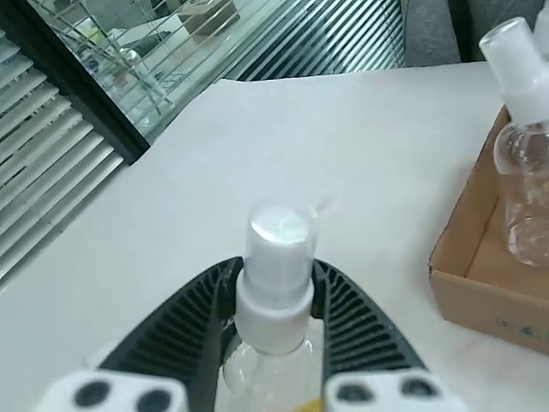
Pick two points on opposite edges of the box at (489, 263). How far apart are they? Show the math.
Actual size ≈ 13.0 cm
Edges: (489, 134), (489, 334)
Apparent size = 334 − 134 = 200 px
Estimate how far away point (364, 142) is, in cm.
39.2
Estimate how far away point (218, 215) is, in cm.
41.8
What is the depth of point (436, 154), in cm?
34.1
